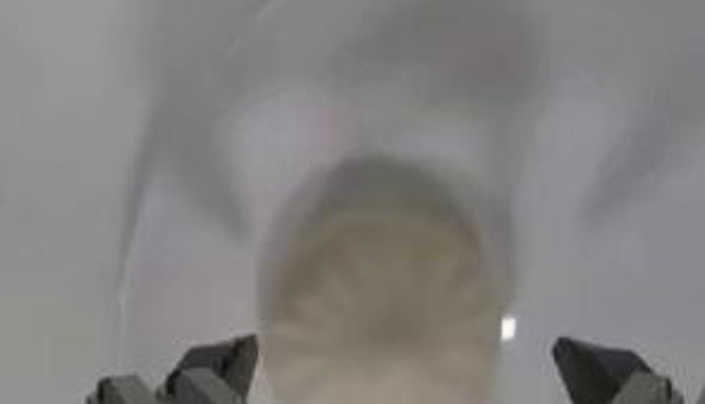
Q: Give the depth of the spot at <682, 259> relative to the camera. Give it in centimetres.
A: 27.4
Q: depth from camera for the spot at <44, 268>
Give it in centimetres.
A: 27.6
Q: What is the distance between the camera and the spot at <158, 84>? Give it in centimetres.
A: 27.1
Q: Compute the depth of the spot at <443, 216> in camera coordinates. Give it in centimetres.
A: 27.1
